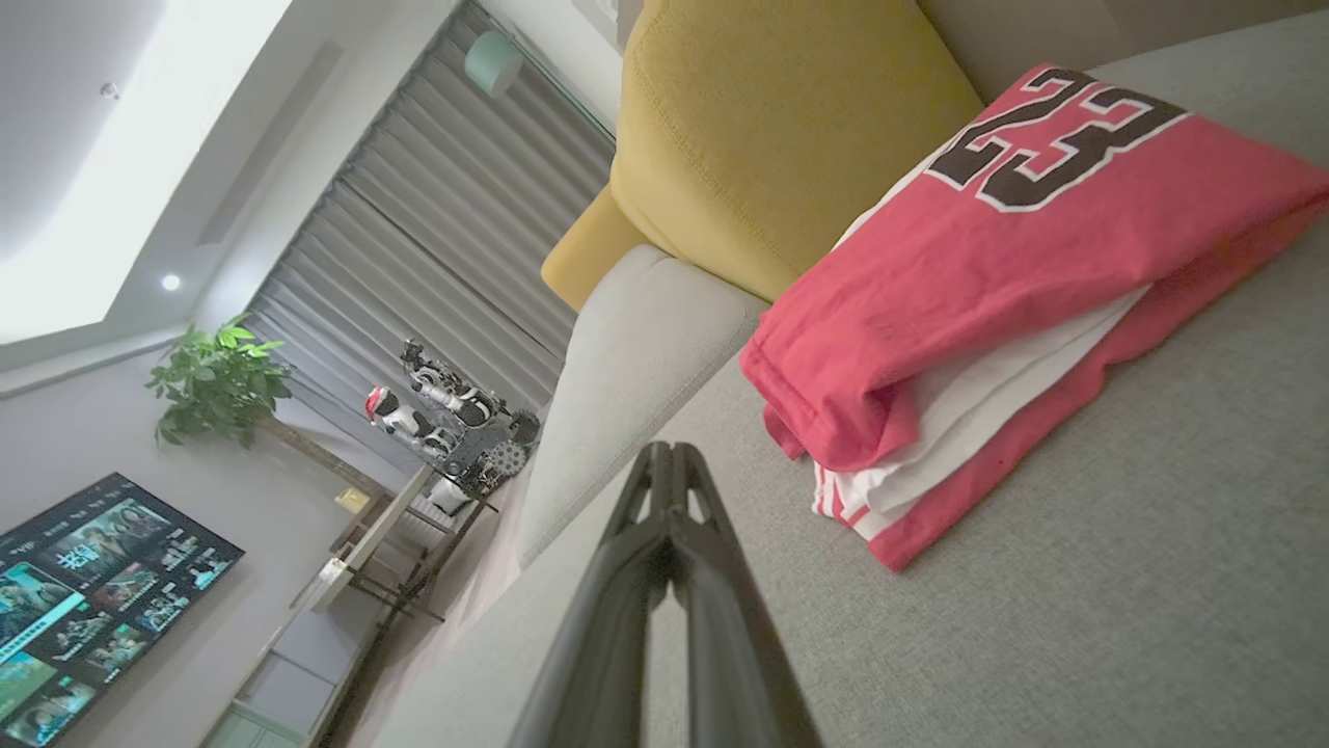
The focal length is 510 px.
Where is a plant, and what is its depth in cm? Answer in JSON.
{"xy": [219, 380], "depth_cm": 279.3}
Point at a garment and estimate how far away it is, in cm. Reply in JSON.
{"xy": [986, 291], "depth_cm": 20.9}
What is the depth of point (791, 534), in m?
0.26
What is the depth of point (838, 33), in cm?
51.9
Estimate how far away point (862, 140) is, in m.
0.56
